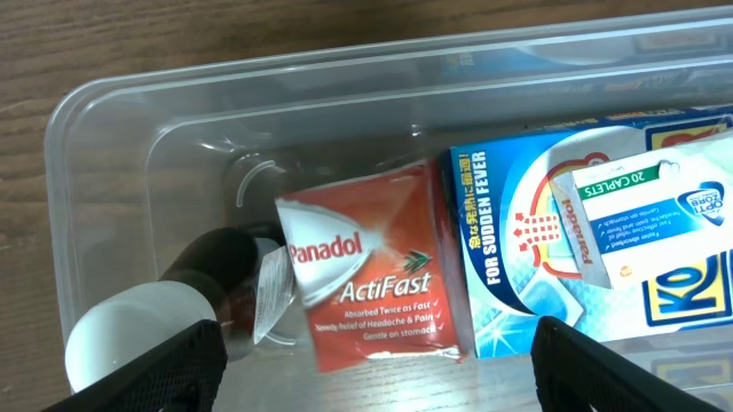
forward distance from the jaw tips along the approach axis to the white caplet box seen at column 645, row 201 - 6.2 cm
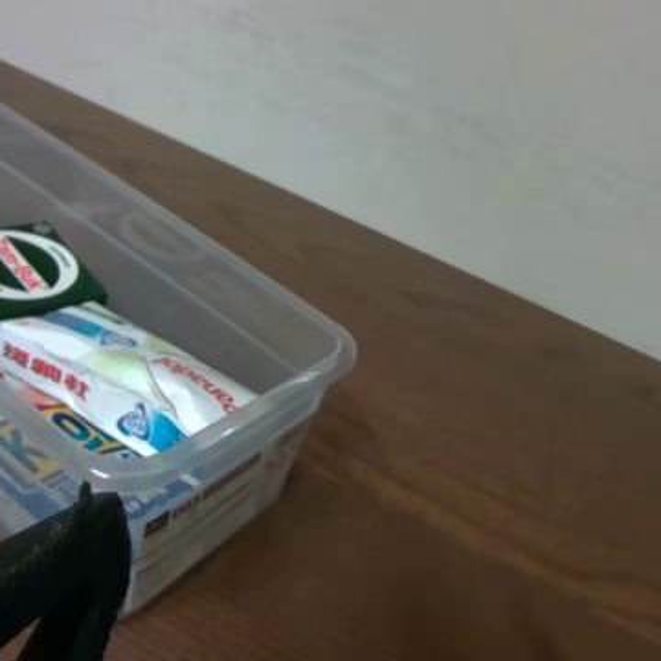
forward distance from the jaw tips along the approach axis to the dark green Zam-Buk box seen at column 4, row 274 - 20.5 cm
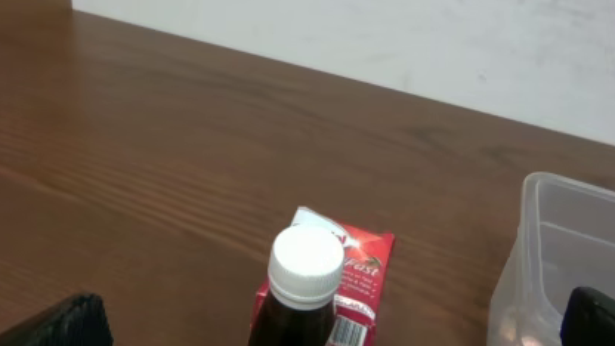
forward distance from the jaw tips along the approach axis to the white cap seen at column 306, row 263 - 7.7 cm
